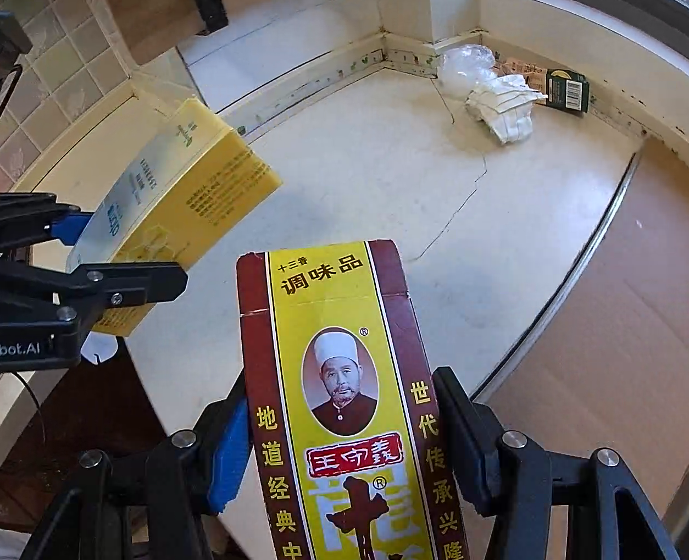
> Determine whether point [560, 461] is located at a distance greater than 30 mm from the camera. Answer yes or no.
Yes
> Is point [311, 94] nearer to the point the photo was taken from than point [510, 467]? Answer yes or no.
No
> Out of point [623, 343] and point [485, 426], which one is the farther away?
Point [623, 343]
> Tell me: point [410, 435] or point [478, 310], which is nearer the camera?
Point [410, 435]
